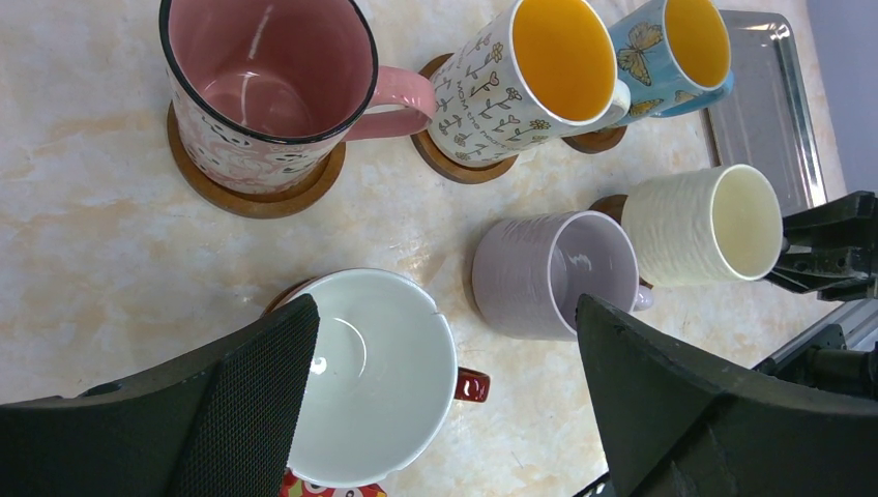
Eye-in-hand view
Question: Is the red cup at (368, 404) on the left or right of the gripper as seen in the photo?
Answer: Left

Question: how much further forward from fingertips to the red cup at (368, 404)
Answer: Approx. 2.3 cm

